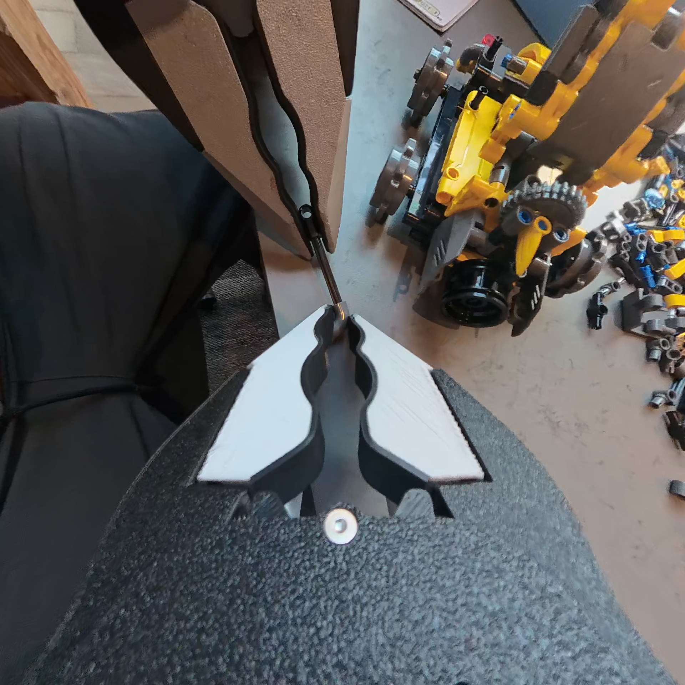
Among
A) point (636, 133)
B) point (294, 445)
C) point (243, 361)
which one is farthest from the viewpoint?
point (243, 361)

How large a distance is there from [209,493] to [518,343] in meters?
0.18

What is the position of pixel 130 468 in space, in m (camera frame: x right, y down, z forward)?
(-0.163, 0.097, 0.221)

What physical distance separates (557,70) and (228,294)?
2.747ft

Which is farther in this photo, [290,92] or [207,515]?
[290,92]

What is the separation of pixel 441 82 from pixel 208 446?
21.8cm

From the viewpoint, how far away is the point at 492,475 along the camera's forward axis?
64mm

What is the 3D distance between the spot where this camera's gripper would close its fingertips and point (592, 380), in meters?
0.16

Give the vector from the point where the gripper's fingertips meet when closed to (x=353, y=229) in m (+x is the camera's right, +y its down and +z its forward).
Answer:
(0.007, -0.052, 0.015)

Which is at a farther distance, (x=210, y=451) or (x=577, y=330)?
(x=577, y=330)

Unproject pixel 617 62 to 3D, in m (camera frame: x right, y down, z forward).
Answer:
(0.089, -0.091, 0.093)

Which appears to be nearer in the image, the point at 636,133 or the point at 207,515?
the point at 207,515

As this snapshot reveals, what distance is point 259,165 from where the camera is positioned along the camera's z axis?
12.0 cm

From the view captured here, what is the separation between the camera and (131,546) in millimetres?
52

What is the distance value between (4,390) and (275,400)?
0.785ft

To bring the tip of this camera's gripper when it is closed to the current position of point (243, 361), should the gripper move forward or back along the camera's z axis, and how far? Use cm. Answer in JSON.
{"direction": "forward", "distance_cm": 64.4}

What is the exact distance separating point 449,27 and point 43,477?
44.0 centimetres

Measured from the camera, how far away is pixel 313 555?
4.8 cm

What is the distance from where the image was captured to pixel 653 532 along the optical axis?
16.3 cm

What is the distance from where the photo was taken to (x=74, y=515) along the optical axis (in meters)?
0.19

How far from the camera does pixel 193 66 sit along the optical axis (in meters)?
0.10

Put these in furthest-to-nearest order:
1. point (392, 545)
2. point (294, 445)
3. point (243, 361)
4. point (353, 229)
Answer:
point (243, 361) > point (353, 229) > point (294, 445) > point (392, 545)

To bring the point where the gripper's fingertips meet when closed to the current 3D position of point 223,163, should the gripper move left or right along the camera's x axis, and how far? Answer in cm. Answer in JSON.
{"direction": "left", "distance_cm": 4.8}

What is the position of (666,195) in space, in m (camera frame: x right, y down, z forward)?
(0.252, -0.114, 0.223)

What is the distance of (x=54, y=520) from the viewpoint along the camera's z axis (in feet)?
0.62

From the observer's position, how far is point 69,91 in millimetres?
714

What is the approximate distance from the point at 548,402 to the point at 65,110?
44.3 centimetres
